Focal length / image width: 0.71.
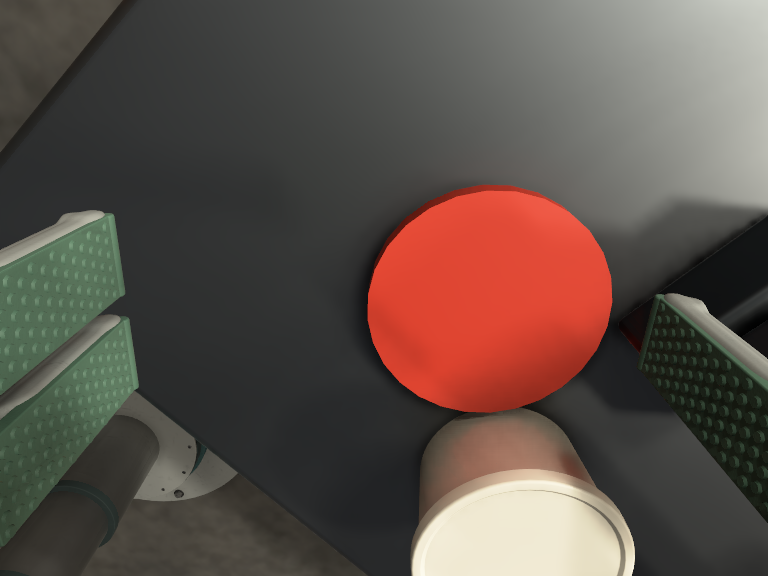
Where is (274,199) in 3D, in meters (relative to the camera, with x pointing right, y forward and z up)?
(-0.057, 0.287, 0.046)

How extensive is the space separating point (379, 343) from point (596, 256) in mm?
122

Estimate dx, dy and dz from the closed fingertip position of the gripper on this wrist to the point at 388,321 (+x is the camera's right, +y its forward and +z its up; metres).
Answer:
(0.002, 0.122, -0.009)

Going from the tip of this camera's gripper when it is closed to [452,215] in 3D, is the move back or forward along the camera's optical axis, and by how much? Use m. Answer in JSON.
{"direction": "forward", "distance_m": 0.099}

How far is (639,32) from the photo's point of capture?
0.255m

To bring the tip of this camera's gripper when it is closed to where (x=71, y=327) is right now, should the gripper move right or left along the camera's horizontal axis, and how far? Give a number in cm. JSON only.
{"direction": "left", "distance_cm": 8.3}

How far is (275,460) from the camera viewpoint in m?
0.352

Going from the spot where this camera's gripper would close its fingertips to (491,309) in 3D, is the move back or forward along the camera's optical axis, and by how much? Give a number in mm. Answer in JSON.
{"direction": "forward", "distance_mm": 119}

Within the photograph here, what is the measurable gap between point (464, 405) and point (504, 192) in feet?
0.409

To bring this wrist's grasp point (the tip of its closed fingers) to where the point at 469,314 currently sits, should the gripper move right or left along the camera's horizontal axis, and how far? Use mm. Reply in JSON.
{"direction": "right", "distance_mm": 45}

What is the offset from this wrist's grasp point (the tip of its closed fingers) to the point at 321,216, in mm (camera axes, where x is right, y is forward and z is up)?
(-34, 115, 47)

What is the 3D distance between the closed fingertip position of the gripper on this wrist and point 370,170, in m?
0.126

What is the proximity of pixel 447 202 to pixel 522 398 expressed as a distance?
12.3 centimetres

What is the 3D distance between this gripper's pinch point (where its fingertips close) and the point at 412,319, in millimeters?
123

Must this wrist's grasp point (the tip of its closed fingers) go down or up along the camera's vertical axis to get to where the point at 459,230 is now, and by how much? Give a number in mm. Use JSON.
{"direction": "up", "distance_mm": 39}

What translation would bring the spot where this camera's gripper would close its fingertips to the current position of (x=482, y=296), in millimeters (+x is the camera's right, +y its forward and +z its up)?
(51, 116, 5)

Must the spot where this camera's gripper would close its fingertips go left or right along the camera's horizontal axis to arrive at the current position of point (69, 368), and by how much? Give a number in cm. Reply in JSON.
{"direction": "left", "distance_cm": 8.5}

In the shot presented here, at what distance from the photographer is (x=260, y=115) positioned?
27.1cm

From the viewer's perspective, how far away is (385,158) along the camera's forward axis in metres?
0.278

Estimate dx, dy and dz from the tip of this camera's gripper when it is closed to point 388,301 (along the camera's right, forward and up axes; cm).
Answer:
(0.2, 11.8, 0.2)
